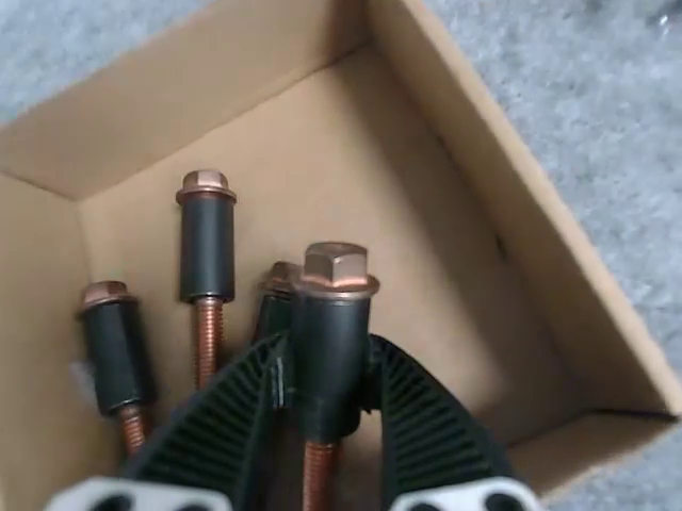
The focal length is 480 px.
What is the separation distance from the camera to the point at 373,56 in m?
0.193

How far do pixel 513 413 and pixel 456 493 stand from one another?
3.14 inches

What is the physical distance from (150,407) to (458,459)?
0.125 meters

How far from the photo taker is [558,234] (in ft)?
0.373

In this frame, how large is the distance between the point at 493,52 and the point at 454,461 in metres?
0.155

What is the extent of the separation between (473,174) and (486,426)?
0.079 meters

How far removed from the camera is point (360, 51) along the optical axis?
19.5 cm

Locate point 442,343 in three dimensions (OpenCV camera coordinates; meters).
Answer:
(0.029, 0.028, 0.155)

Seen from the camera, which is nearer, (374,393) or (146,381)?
(374,393)

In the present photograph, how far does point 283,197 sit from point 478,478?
130 mm

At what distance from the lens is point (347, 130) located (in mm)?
187

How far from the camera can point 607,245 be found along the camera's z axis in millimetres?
152

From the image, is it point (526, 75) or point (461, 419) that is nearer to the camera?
point (461, 419)

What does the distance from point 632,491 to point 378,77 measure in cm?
16.2

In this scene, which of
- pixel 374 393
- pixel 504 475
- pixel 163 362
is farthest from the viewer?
pixel 163 362

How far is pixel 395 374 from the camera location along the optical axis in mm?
110

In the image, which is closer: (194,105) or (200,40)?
(200,40)

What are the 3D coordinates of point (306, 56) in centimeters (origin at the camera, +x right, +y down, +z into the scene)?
(-1.8, -7.7, 18.6)

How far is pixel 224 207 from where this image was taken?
17.3 cm

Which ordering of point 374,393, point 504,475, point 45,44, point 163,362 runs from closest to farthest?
point 504,475
point 374,393
point 163,362
point 45,44

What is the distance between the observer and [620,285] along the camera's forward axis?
147 millimetres

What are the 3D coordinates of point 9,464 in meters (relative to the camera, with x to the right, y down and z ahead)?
(-0.089, 0.054, 0.123)

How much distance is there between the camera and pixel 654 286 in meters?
0.145
